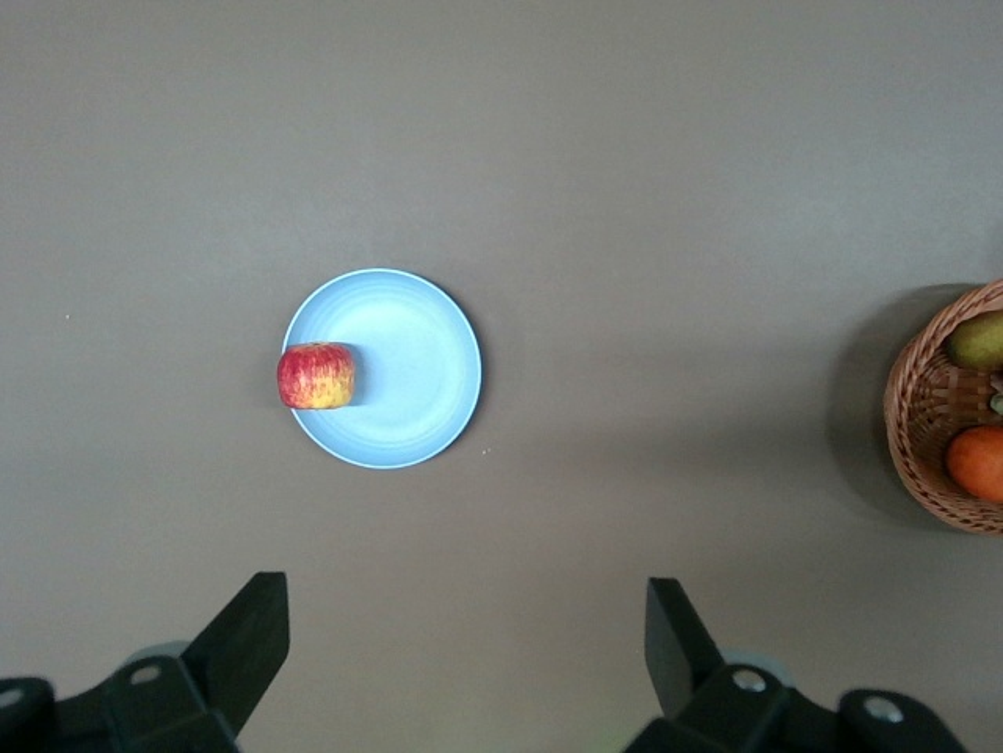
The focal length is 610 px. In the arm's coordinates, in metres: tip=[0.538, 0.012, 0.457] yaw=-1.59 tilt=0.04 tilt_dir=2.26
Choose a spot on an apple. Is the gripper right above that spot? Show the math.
Apple: pixel (315, 375)
Going straight down, the gripper lands at: (509, 393)
Error right in the picture ~ -0.176 m
Error up in the picture ~ 0.029 m
Picture right, in the arm's axes = (cos(yaw), sin(yaw)) = (cos(-1.59), sin(-1.59)) = (-0.019, -1.000)
Picture up, in the arm's axes = (-sin(yaw), cos(yaw)) = (1.000, -0.019)
Move = error right * picture right + error up * picture up = -0.176 * (-0.019, -1.000) + 0.029 * (1.000, -0.019) = (0.032, 0.175) m
New position = tip + move = (0.538, 0.012) + (0.032, 0.175) = (0.570, 0.187) m
Distance to move = sqrt(0.032**2 + 0.175**2) = 0.178 m
Lined up (within 0.02 m)? 0.178 >= 0.02, so no
